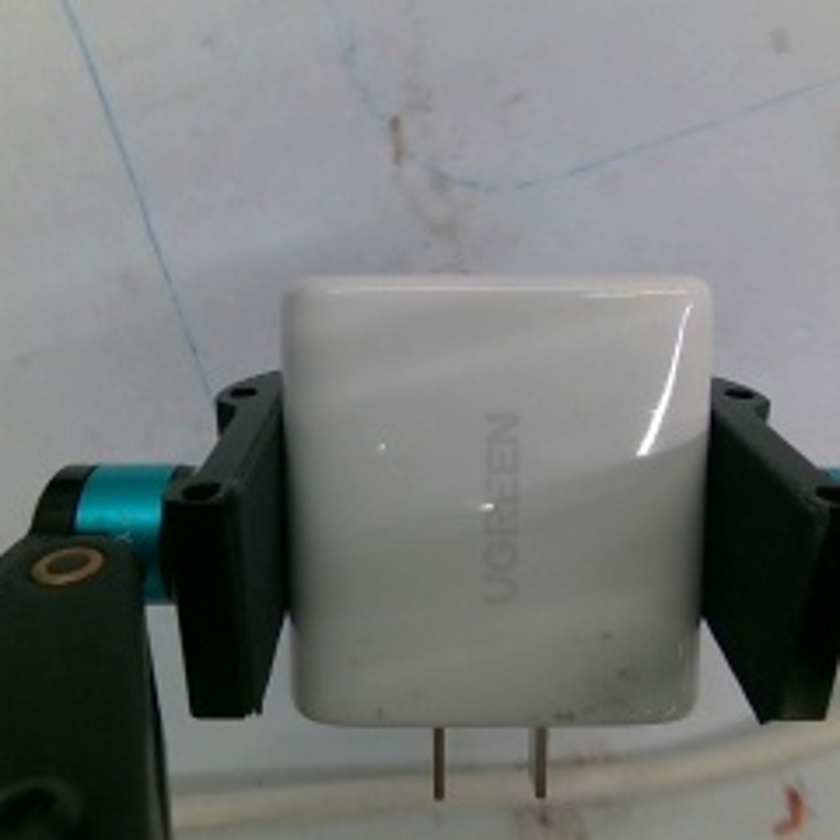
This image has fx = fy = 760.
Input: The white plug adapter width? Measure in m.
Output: 0.05 m.
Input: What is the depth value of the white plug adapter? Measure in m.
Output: 0.09 m.
